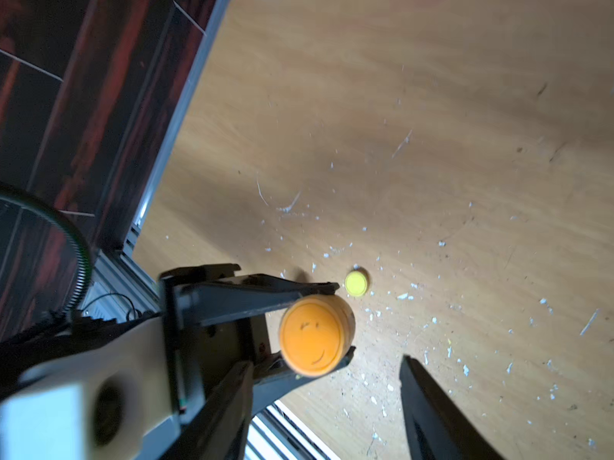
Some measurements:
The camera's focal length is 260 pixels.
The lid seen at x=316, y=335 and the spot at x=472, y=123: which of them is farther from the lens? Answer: The spot at x=472, y=123.
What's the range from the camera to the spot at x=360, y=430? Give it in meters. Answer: 0.351 meters.
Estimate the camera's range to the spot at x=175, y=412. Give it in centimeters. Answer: 14.5 centimeters.
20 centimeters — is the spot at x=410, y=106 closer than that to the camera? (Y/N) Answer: N.
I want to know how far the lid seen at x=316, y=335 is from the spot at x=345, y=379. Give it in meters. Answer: 0.294 meters.
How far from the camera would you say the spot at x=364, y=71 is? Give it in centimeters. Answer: 38.7 centimeters.
